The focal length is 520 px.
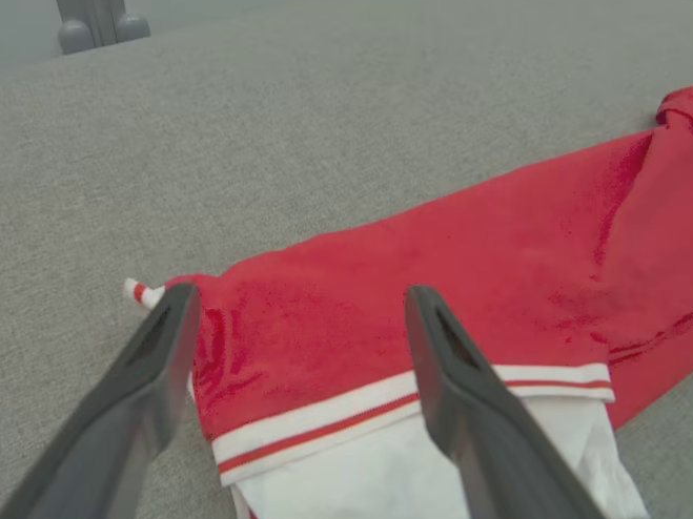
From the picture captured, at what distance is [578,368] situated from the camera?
0.22m

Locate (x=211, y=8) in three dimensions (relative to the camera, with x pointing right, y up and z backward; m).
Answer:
(-0.187, 0.350, -0.706)

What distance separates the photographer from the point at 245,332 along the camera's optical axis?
19.3 cm

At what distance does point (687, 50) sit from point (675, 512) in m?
0.41

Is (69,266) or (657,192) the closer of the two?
(69,266)

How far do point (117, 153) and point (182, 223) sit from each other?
0.07 metres

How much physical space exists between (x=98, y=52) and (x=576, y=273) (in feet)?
1.14

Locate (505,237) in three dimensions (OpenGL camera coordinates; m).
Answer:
(0.077, 0.011, -0.264)

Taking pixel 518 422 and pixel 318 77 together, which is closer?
pixel 518 422

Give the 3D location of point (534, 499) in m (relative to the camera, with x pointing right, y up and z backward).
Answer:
(0.023, -0.030, -0.066)

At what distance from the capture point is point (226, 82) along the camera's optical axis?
0.34 m

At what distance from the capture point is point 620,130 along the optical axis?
14.74 inches

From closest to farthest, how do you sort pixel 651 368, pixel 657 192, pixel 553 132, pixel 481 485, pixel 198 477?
pixel 481 485, pixel 198 477, pixel 651 368, pixel 657 192, pixel 553 132

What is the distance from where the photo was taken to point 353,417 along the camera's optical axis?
194mm

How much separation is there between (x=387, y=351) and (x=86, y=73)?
288 mm

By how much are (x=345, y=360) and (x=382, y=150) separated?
157 millimetres

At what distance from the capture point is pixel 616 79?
421mm

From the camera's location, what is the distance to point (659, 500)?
23.1cm

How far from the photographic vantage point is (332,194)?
287 millimetres

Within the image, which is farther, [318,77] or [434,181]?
[318,77]

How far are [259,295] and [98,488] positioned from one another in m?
0.14

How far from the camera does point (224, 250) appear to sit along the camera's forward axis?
0.25 meters

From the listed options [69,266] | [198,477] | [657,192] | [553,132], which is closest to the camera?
[198,477]
